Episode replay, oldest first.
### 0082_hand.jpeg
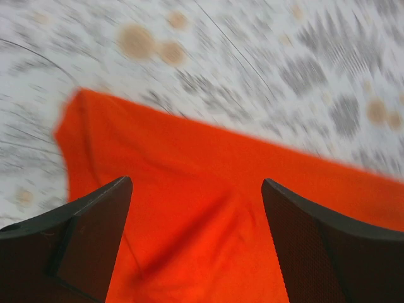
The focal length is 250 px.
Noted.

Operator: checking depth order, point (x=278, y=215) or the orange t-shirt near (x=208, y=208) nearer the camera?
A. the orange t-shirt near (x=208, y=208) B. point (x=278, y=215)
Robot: B.
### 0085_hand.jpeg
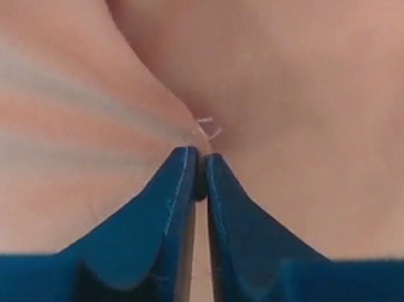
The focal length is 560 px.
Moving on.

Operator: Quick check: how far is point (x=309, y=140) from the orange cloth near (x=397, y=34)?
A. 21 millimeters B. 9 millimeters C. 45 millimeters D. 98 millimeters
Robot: C.
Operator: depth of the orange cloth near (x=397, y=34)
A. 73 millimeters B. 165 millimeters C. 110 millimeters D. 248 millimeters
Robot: B.
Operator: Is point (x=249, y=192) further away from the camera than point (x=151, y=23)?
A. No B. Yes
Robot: A.
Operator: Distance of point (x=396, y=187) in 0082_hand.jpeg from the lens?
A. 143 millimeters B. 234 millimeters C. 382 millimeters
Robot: C.
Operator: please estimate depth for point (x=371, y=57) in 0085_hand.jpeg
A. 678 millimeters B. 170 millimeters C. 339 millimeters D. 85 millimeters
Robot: B.
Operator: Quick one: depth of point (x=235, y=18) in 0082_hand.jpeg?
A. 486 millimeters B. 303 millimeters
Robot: B.
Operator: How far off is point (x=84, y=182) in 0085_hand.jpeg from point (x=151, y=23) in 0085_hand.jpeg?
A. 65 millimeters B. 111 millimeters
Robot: A.
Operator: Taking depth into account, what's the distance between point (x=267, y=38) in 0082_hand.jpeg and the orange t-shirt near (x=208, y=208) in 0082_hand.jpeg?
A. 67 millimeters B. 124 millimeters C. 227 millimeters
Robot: C.
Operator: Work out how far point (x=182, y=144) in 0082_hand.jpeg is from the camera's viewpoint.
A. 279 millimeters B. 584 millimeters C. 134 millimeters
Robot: A.
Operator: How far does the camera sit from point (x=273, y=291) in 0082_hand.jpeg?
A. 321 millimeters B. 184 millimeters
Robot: A.
